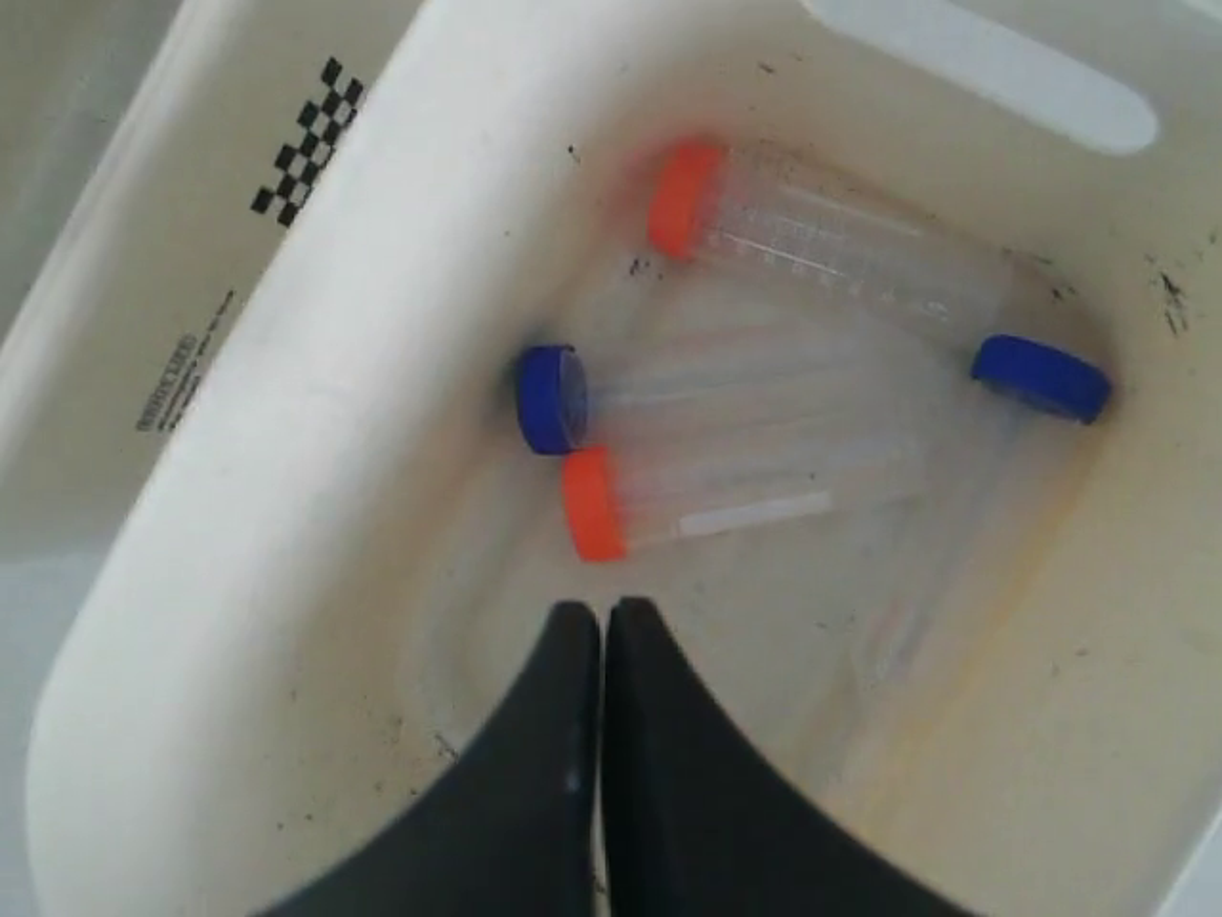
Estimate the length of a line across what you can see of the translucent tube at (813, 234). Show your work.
True span ≈ 11.1 cm
Edges: (660, 185), (1012, 299)
Span in the image = √((1012 − 660)² + (299 − 185)²) = 370 px
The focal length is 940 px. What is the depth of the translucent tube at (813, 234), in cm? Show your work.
Depth = focal length × true span ÷ span in the image = 940 × 11.1 ÷ 370 = 28.2 cm
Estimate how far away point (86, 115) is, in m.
0.36
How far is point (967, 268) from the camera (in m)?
0.28
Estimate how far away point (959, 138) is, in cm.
24.3
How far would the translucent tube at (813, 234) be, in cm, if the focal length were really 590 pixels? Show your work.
Depth = focal length × true span ÷ span in the image = 590 × 11.1 ÷ 370 = 17.7 cm
